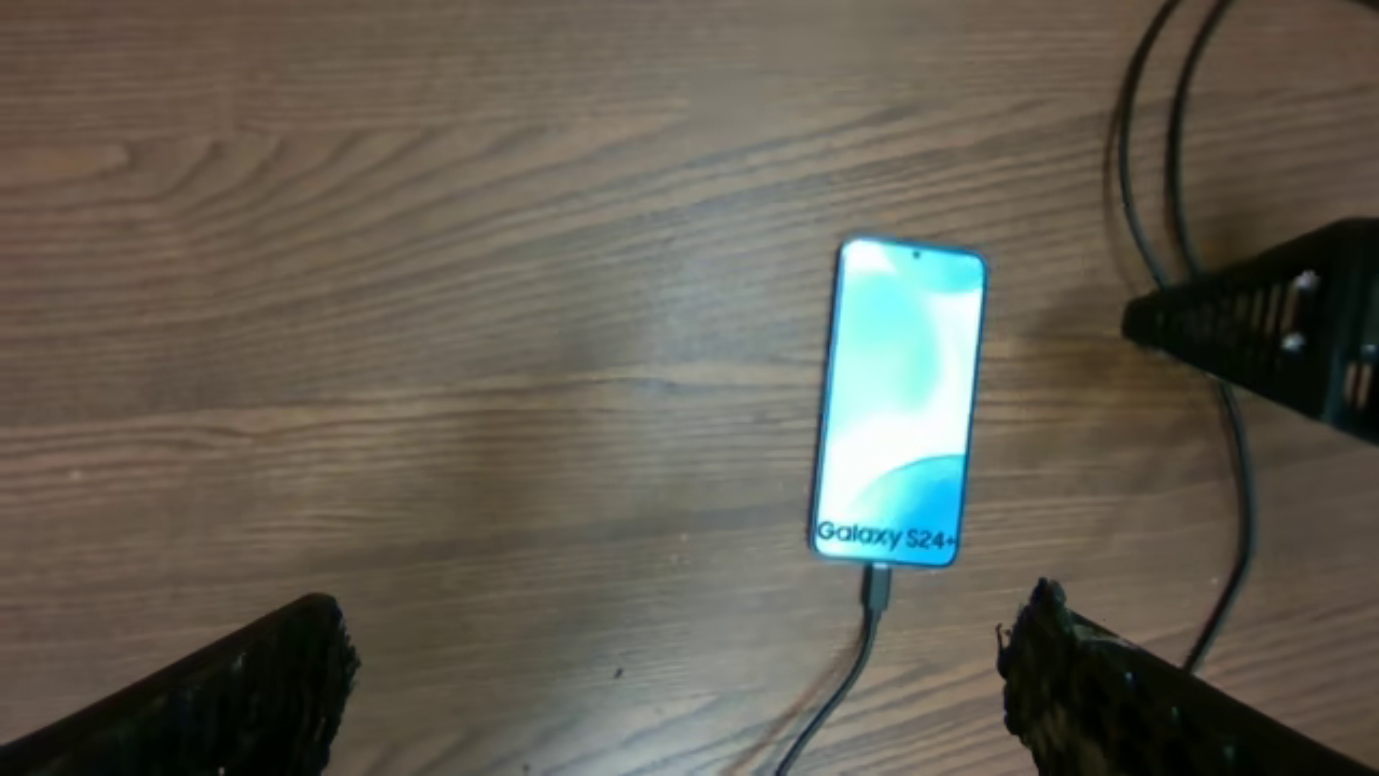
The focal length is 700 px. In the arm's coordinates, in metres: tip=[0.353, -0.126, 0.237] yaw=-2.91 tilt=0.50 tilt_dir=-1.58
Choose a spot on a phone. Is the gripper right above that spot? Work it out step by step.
Phone: at (912, 287)
Spot straight below the gripper: (624, 472)
Gap right in the image ≈ 0.139 m
Gap up in the image ≈ 0.090 m
Image right, in the arm's axes = (cos(yaw), sin(yaw)) = (cos(-2.91), sin(-2.91)) = (-0.973, -0.230)
Image up, in the arm's axes = (-sin(yaw), cos(yaw)) = (0.230, -0.973)
Move = gap right × image right + gap up × image up = 0.139 × (-0.973, -0.230) + 0.090 × (0.230, -0.973) = (-0.115, -0.120) m
New position = tip + move = (0.353, -0.126) + (-0.115, -0.120) = (0.238, -0.246) m
Length of the move = √((-0.115)² + (-0.120)²) = 0.166 m
Lined up (within 0.02 m)? 0.166 ≥ 0.02, so no
